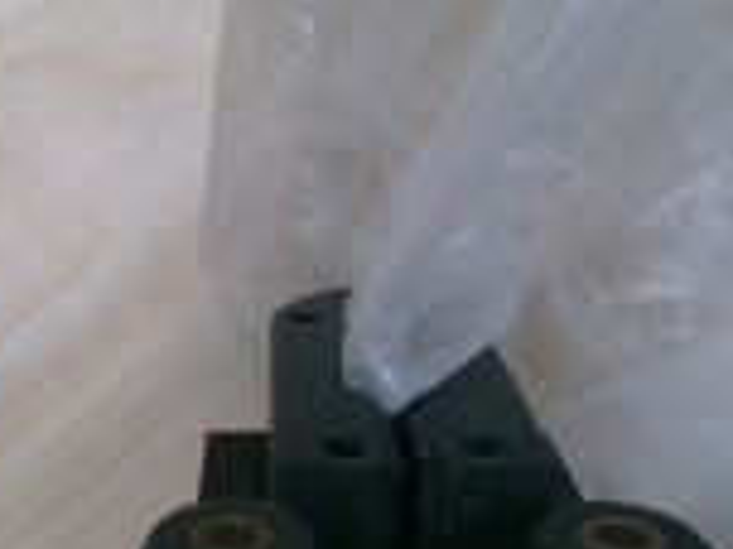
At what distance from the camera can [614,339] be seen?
0.102 metres

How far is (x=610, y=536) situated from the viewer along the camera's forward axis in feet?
0.252

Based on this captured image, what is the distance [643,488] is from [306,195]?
43 millimetres

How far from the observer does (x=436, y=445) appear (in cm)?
8.3

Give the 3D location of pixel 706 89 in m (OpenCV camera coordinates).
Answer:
(0.032, -0.017, 0.102)

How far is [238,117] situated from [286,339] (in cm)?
2.4

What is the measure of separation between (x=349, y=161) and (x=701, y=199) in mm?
33

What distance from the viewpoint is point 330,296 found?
10.2 cm

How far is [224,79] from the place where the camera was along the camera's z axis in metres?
0.110

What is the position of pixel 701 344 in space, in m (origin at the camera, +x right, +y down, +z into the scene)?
(0.031, 0.007, 0.100)

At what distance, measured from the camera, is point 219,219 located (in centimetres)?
10.9

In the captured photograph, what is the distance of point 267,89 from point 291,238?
0.015 m

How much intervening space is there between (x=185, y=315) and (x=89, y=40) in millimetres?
33

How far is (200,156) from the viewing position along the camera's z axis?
0.370ft

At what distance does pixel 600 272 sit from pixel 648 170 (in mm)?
10

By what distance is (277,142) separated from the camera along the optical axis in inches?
4.00

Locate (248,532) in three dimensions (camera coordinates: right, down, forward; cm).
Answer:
(-0.9, 1.9, 7.5)

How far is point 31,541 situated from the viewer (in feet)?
0.370
